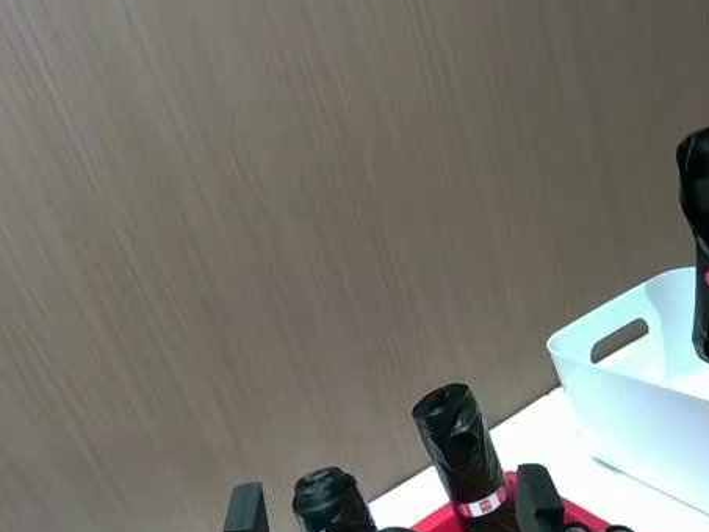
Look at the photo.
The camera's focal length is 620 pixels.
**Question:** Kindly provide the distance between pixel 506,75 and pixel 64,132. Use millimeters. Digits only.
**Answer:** 406

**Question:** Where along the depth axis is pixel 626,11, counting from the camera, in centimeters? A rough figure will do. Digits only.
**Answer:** 67

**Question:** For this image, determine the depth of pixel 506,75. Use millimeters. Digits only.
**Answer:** 616

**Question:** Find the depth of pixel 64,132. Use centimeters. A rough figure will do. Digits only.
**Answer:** 46

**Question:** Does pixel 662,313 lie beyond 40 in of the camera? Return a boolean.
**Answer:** False

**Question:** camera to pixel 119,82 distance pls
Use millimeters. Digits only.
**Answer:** 474

